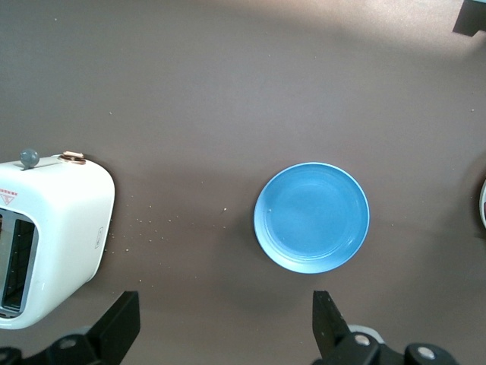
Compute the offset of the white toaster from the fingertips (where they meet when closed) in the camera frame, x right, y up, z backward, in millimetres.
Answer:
(-243, -3, -206)
